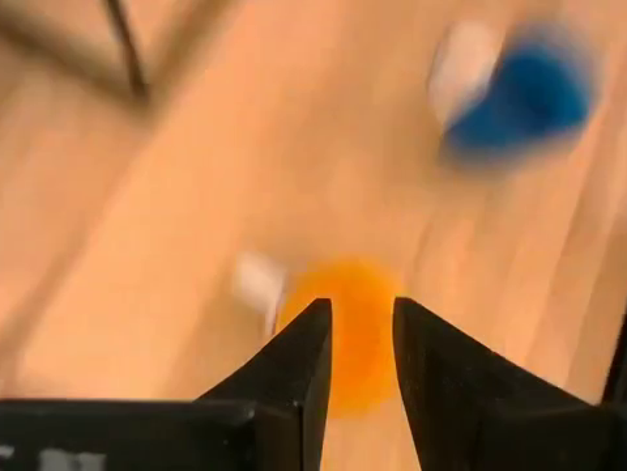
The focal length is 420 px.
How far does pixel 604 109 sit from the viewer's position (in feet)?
1.498

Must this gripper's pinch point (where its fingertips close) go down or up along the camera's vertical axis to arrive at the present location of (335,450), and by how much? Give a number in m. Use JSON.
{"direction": "down", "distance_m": 0.158}

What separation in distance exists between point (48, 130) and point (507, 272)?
411 mm

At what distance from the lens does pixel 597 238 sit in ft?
1.418

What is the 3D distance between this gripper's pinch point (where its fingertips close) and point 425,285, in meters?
0.286

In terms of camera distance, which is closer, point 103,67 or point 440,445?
point 440,445

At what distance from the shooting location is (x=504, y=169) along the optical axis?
1.363ft

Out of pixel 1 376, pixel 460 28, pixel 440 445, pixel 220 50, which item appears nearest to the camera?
pixel 440 445

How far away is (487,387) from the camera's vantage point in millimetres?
62

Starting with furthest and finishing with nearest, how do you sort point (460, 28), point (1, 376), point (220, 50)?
point (460, 28) → point (220, 50) → point (1, 376)

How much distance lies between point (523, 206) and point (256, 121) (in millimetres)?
271

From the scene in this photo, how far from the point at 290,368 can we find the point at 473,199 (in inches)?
14.73

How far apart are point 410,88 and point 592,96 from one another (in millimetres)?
220

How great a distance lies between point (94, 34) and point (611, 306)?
52.4 centimetres

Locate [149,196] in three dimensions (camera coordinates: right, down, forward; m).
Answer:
(-0.128, -0.030, 0.331)

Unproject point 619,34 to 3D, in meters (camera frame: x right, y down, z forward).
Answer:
(0.352, -0.231, 0.477)

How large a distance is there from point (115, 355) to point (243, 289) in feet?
0.343

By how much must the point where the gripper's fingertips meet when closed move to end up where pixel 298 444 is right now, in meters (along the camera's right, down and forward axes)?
(-0.014, 0.008, -0.052)

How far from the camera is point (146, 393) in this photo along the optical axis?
0.314 metres

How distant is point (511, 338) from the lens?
0.395 m

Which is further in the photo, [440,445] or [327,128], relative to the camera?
[327,128]

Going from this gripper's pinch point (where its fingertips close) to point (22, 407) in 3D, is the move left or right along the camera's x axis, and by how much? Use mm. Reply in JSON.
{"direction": "left", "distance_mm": 37}

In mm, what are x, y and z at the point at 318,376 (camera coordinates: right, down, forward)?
(1, 24, 72)

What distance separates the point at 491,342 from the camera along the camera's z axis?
0.389 metres

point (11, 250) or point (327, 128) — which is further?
point (327, 128)

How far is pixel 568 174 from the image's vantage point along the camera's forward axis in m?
0.434

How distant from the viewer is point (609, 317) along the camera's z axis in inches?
16.68
